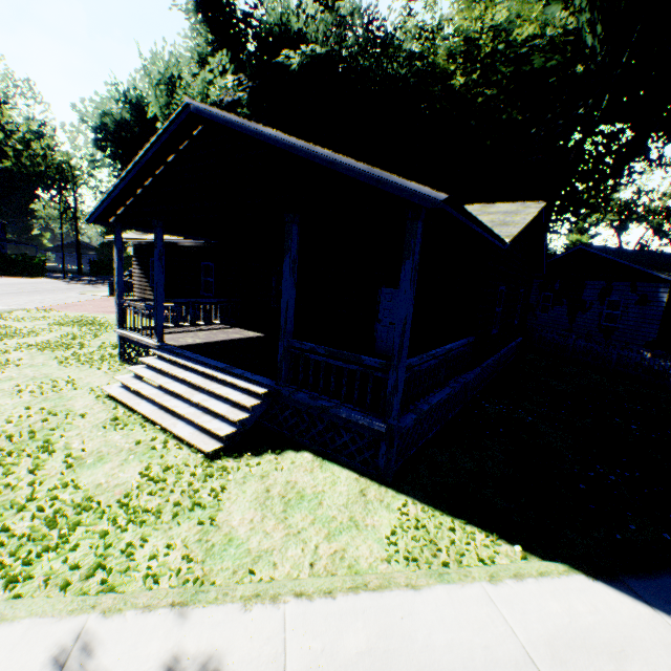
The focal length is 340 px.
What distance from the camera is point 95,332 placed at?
1499 centimetres

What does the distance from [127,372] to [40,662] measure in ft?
28.2

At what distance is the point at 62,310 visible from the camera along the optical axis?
2016 centimetres

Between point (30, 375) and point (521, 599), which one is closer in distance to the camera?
point (521, 599)

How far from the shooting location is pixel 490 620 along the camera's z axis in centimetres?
340

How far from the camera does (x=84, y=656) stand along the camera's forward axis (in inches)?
110

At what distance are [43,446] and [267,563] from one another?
4792 millimetres

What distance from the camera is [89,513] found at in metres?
4.43

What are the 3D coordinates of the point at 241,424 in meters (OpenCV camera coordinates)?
(-1.84, 1.74, 6.59)

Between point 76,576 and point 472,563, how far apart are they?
455 cm

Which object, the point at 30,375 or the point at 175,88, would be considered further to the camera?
the point at 175,88

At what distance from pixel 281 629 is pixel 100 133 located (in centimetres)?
2949

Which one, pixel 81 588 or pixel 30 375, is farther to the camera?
pixel 30 375

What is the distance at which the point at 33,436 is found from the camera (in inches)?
242

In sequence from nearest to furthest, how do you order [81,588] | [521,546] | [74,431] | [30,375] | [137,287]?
[81,588] < [521,546] < [74,431] < [30,375] < [137,287]

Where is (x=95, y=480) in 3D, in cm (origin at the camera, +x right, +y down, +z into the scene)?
(-368, 223, 515)

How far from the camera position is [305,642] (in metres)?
3.05

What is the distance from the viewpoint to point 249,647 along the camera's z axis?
2.97m

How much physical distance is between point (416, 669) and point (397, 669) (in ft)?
0.55

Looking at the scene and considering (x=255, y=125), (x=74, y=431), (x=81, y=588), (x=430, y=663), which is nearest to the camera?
(x=430, y=663)

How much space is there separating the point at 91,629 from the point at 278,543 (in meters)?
1.92

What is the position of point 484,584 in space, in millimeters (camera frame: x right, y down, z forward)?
(1697, 2828, 3811)

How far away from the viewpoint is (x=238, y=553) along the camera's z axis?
4066 mm
